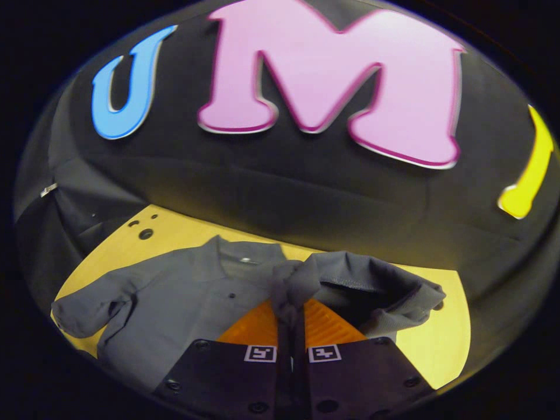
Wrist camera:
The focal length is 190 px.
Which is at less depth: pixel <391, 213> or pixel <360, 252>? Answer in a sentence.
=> For pixel <391, 213> versus pixel <360, 252>, closer to the camera is pixel <391, 213>.
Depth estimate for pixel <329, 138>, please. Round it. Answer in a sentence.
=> The camera sees pixel <329, 138> at a depth of 25 cm.
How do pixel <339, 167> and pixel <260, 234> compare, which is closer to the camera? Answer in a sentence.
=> When pixel <339, 167> and pixel <260, 234> are compared by distance to the camera, the closer is pixel <339, 167>.
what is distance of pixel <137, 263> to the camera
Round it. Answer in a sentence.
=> The distance from the camera to pixel <137, 263> is 40 cm.
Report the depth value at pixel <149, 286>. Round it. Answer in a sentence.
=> Relative to the camera, pixel <149, 286> sits at a depth of 35 cm.
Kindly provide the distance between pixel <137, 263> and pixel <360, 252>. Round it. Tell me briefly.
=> Straight-line distance, pixel <137, 263> to pixel <360, 252>: 62 cm.
